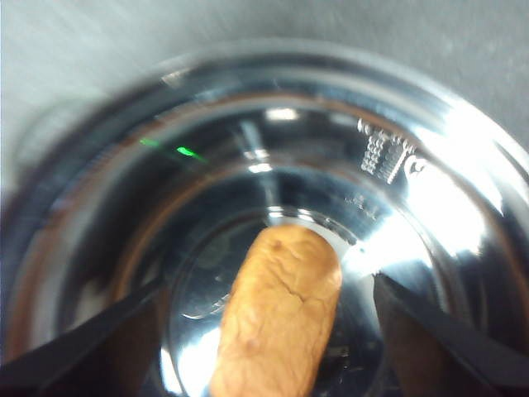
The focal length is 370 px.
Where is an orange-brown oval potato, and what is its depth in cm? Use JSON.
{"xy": [278, 318], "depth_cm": 16.3}
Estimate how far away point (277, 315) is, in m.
0.16
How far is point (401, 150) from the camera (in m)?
0.17
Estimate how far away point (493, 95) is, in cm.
28.3
